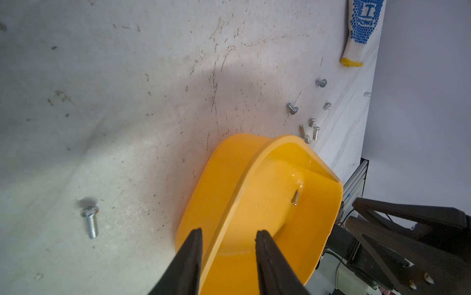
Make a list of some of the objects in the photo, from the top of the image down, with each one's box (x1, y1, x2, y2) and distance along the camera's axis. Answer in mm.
- blue and white glove: [340, 0, 383, 67], 283 mm
- yellow plastic bin: [175, 134, 343, 295], 216 mm
- silver metal screw: [81, 206, 99, 239], 111 mm

